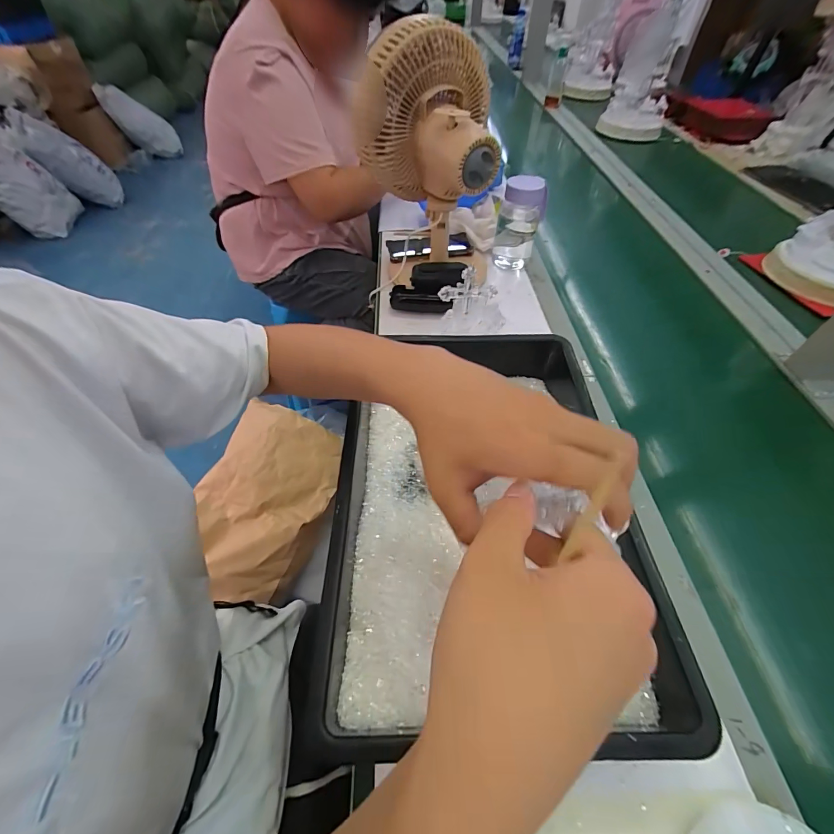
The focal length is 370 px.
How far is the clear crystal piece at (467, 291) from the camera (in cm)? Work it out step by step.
Endpoints: (461, 274), (496, 308)
True size ≈ 7.3 cm
Apparent size = √((496 - 461)² + (308 - 274)²) = 49 px
Distance = focal length · true size / apparent size = 370 · 7.3 / 49 = 55.1 cm
